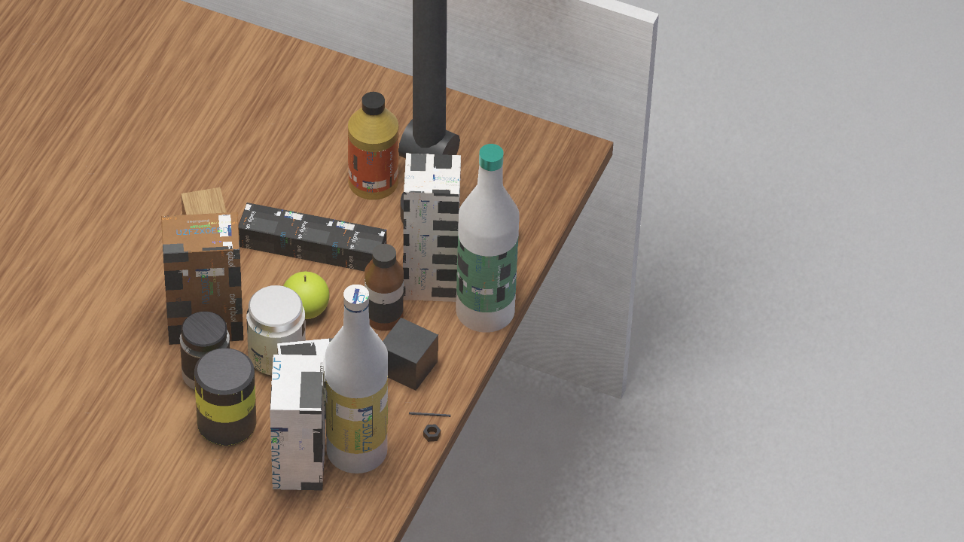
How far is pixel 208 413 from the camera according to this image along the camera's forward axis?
174.49 inches

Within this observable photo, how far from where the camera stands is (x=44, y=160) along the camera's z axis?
477.9cm

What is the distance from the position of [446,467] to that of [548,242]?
693mm

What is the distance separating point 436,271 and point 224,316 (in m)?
0.277

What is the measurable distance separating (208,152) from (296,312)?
39.7 centimetres

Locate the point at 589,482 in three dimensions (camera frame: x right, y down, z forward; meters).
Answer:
(0.158, 0.311, 5.291)

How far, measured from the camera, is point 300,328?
177.25 inches

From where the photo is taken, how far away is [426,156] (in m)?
4.516

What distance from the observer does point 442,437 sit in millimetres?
4494

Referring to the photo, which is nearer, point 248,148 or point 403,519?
point 403,519

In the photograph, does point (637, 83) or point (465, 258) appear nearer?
point (465, 258)

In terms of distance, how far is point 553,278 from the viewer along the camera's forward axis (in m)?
5.252

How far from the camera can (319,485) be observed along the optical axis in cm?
442.8

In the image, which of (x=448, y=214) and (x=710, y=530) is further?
(x=710, y=530)

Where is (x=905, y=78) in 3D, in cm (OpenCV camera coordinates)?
(68.9, -31.3, 583.9)

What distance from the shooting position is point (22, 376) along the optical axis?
454.2cm

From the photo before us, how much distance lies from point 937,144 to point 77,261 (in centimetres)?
166.6
